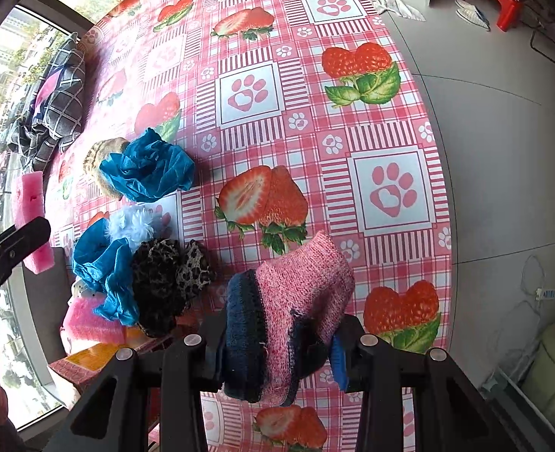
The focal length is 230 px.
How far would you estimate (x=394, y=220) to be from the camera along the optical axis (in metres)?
0.186

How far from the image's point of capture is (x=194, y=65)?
24.8cm

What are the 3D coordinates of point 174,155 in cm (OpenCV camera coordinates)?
(-9.8, -6.7, 20.0)

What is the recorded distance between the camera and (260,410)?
0.686 feet

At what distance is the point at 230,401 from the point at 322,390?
0.367ft

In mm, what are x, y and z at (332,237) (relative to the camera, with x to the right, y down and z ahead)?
(47, 10, 198)

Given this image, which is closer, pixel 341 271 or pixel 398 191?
pixel 341 271

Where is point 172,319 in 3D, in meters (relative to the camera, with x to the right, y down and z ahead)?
(-0.108, 0.095, 0.211)

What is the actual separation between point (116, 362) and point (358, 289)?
18.6 cm

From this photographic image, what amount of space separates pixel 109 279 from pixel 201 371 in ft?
0.521

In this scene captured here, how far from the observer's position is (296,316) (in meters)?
0.079

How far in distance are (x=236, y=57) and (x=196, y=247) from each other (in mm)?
232

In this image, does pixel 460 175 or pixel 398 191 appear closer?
pixel 398 191

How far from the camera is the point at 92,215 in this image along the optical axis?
288 mm

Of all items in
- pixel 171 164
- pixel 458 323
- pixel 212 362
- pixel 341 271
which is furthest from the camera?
pixel 458 323

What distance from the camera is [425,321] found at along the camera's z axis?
17.4 centimetres

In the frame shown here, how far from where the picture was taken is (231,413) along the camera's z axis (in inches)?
8.55

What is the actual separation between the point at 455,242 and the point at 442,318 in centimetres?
73.5

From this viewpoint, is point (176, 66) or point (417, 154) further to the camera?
point (176, 66)

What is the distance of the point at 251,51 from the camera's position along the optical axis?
0.230m

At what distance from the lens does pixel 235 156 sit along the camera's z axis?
22.5 cm

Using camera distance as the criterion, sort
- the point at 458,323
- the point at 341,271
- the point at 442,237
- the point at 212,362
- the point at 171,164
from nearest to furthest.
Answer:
the point at 212,362
the point at 341,271
the point at 442,237
the point at 171,164
the point at 458,323

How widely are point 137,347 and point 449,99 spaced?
1.212 m
